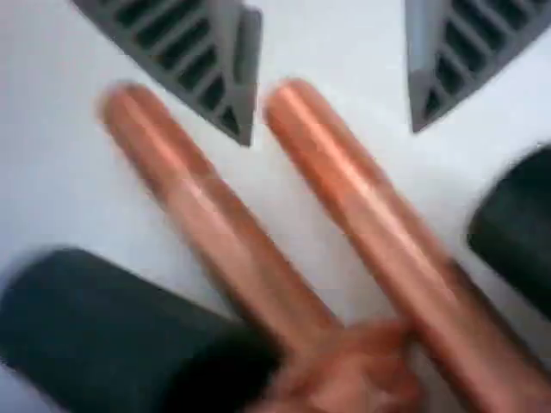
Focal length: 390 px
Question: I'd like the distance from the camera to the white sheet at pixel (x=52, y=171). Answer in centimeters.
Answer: It's about 12.7 cm away.

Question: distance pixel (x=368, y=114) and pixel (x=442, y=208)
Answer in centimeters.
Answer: My estimate is 4.2 cm.

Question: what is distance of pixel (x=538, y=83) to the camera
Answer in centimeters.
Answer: Somewhere near 11.5 cm.

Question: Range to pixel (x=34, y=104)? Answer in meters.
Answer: Depth: 0.119 m.

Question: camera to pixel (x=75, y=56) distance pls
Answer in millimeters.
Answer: About 113 mm from the camera.

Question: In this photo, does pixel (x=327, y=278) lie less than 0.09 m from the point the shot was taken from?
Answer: No

